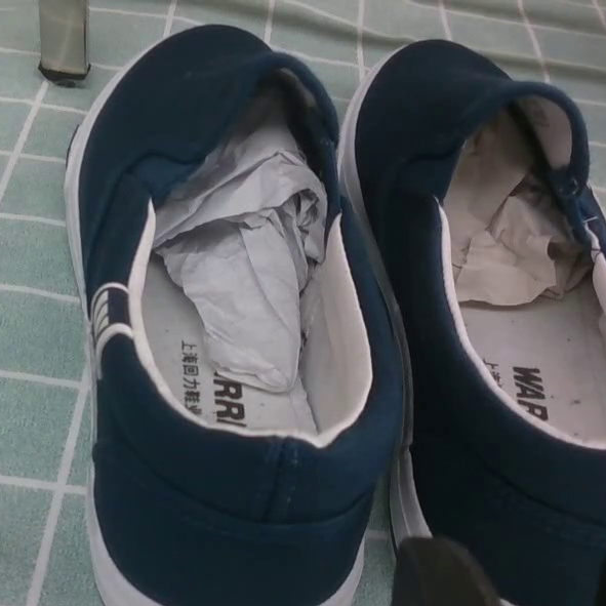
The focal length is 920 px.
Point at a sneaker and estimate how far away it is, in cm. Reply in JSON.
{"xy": [238, 465], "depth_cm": 18.3}
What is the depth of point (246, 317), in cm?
28.2
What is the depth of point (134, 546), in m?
0.206
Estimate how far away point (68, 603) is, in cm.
24.5
